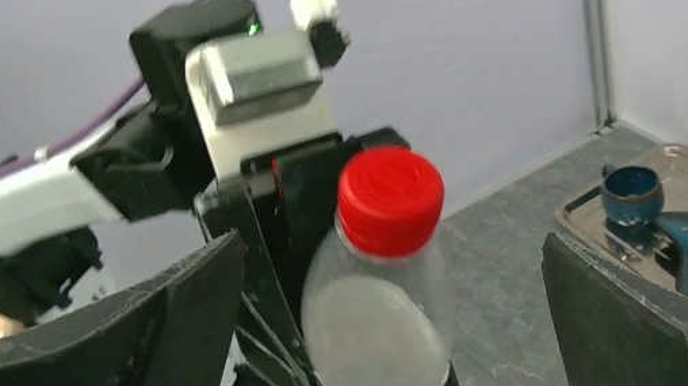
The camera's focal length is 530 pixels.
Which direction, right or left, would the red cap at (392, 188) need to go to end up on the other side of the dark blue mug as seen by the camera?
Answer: right
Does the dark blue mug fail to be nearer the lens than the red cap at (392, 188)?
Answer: yes
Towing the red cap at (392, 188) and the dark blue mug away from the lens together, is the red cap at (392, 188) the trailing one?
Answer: yes
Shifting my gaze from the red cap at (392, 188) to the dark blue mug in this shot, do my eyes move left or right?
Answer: right
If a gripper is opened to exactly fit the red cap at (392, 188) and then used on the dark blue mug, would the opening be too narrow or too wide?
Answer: too narrow
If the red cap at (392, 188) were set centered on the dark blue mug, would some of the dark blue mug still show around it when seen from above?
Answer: yes
